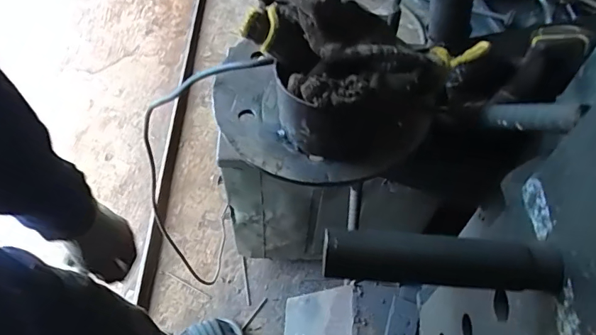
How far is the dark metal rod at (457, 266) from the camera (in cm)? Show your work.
Endpoints: (322, 252), (564, 270)
Real size ≈ 16.5 cm
Size in the image = √((564 - 322)² + (270 - 252)²) = 243 px
Focal length ≈ 440 px
Distance = focal length · real size / size in the image = 440 · 16.5 / 243 = 29.9 cm
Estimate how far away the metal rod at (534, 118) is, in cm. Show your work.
Endpoints: (481, 118), (580, 118)
Real size ≈ 7.6 cm
Size in the image = 580 - 481 = 99 px
Distance = focal length · real size / size in the image = 440 · 7.6 / 99 = 33.8 cm
